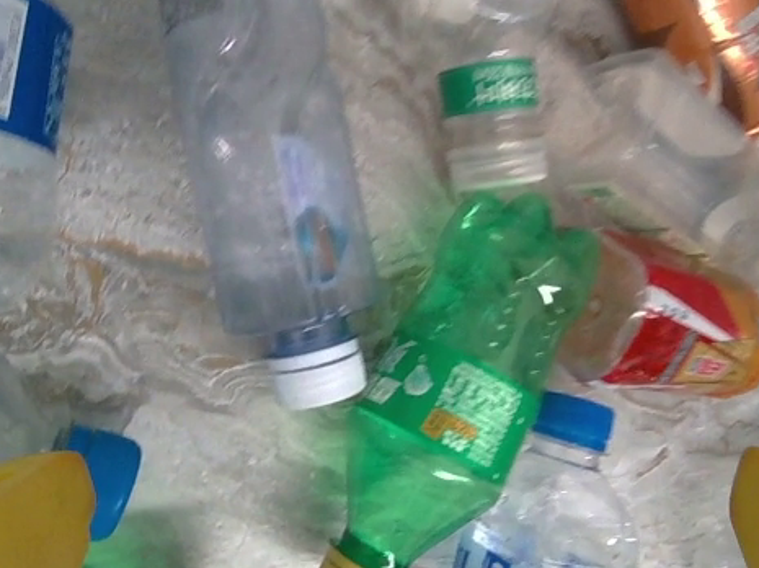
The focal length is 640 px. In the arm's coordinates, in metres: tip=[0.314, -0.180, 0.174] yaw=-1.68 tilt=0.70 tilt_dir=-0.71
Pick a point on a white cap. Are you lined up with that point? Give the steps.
White cap: pixel (328, 376)
Where the gripper would land if lowered straight down: (224, 387)
Gap right in the image ≈ 0.027 m
Gap up in the image ≈ 0.006 m
Image right, in the arm's axes = (cos(yaw), sin(yaw)) = (cos(-1.68), sin(-1.68)) = (-0.109, -0.994)
Image up, in the arm's axes = (-sin(yaw), cos(yaw)) = (0.994, -0.109)
Move = gap right · image right + gap up · image up = 0.027 · (-0.109, -0.994) + 0.006 · (0.994, -0.109) = (0.003, -0.027) m
Goal = tip + move = (0.314, -0.180) + (0.003, -0.027) = (0.317, -0.207) m
Length of the move = √(0.003² + (-0.027)²) = 0.027 m
Lined up (within 0.02 m)? 0.027 ≥ 0.02, so no
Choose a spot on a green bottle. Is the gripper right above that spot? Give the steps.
Green bottle: pixel (444, 415)
Where the gripper would land if lowered straight down: (224, 387)
Gap right in the image ≈ 0.061 m
Gap up in the image ≈ -0.006 m
Image right, in the arm's axes = (cos(yaw), sin(yaw)) = (cos(-1.68), sin(-1.68)) = (-0.109, -0.994)
Image up, in the arm's axes = (-sin(yaw), cos(yaw)) = (0.994, -0.109)
Move = gap right · image right + gap up · image up = 0.061 · (-0.109, -0.994) + (-0.006) · (0.994, -0.109) = (-0.013, -0.060) m
Goal = tip + move = (0.314, -0.180) + (-0.013, -0.060) = (0.301, -0.240) m
Length of the move = √((-0.013)² + (-0.060)²) = 0.061 m
Lined up (within 0.02 m)? 0.061 ≥ 0.02, so no
